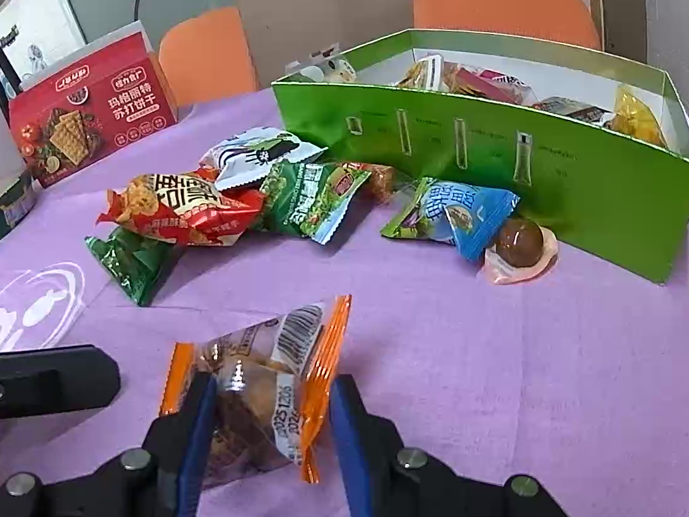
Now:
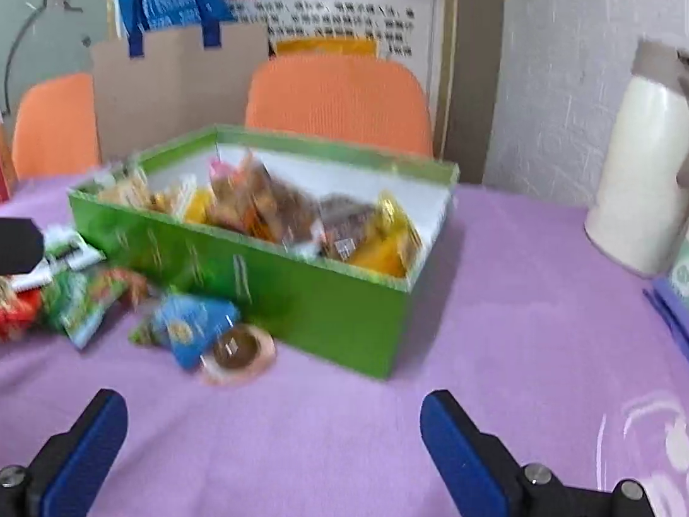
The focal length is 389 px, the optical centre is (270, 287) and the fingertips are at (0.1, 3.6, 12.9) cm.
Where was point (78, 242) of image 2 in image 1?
[291, 138]
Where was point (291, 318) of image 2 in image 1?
[563, 215]
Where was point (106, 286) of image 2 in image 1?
[346, 175]
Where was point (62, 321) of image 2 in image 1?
[294, 218]
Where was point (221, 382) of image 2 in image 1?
[510, 279]
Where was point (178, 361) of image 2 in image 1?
[459, 253]
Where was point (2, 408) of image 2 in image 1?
[218, 325]
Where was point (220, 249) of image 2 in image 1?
[501, 119]
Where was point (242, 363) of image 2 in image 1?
[528, 256]
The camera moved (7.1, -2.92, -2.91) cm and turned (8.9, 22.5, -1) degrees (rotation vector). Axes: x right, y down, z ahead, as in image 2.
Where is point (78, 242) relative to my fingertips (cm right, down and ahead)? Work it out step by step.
Same point in image 1: (291, 138)
Lens distortion: too large to triangulate
Depth by eye ≈ 29.6 cm
Right of the camera ≈ -16.1 cm
Down from the camera ≈ -3.8 cm
Offset = (right, down, depth) - fingertips = (-16.1, -3.8, 29.6) - (0.1, 3.6, 12.9) = (-16.2, -7.4, 16.7) cm
Is that point where the fingertips would close? no
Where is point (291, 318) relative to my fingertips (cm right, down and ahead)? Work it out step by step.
Same point in image 1: (563, 215)
Lens distortion: too large to triangulate
Depth by eye ≈ 21.9 cm
Right of the camera = (x - centre x) · depth / focal length = (291 - 270) · 21.9 / 389 = 1.2 cm
Down from the camera = (y - centre y) · depth / focal length = (318 - 287) · 21.9 / 389 = 1.7 cm
Offset = (right, down, depth) - fingertips = (1.2, 1.7, 21.9) - (0.1, 3.6, 12.9) = (1.1, -1.9, 9.0) cm
Is that point where the fingertips would close? no
